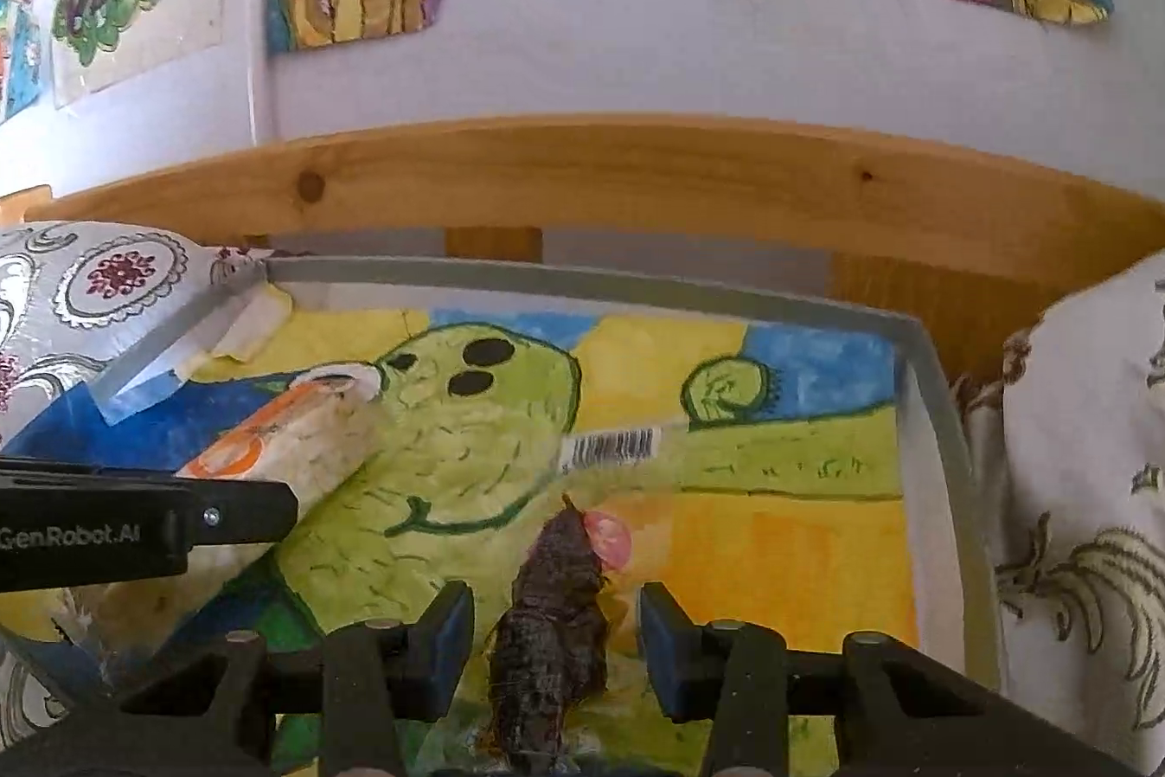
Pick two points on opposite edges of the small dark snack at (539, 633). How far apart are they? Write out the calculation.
True size ≈ 2.4 cm
Edge pixels: (494, 632), (605, 636)
Size in pixels = √((605 - 494)² + (636 - 632)²) = 111 px
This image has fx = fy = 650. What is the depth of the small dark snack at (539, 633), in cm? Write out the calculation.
Depth = focal length × true size / size in pixels = 650 × 2.4 / 111 = 14.1 cm
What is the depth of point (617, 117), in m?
0.268
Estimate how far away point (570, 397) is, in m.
0.262
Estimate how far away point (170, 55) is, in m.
0.377
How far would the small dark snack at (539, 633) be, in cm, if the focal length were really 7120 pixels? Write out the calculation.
Depth = focal length × true size / size in pixels = 7120 × 2.4 / 111 = 153.9 cm
